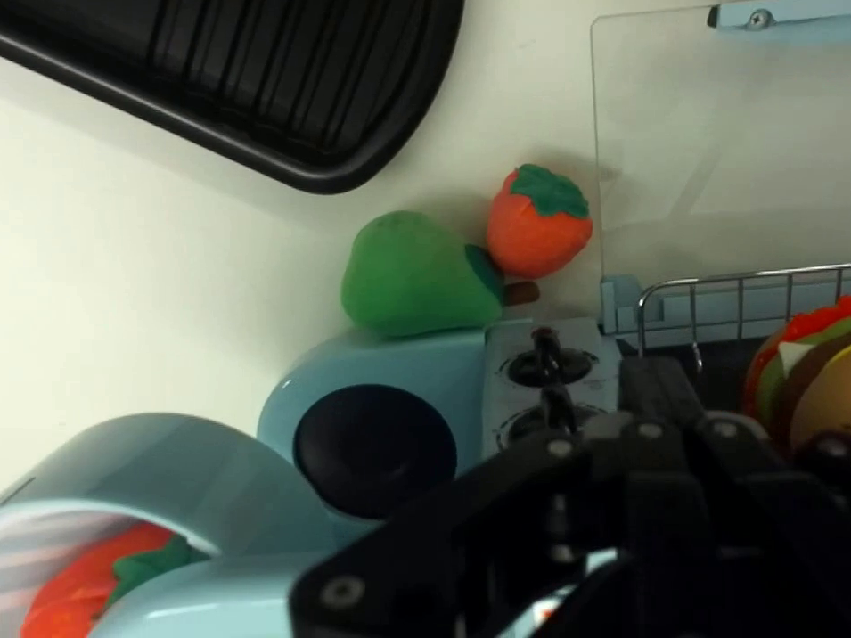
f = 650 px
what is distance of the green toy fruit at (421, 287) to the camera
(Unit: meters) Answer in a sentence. The distance between the lens and the green toy fruit at (421, 287) is 0.307 m.
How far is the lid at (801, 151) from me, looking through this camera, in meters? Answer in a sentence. Along the camera's viewing axis, the lid at (801, 151) is 0.343 m out.
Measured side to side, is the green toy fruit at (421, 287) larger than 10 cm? Nope.
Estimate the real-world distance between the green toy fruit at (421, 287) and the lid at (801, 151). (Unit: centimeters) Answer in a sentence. Taking depth into account, the green toy fruit at (421, 287) and the lid at (801, 151) are 21.1 cm apart.
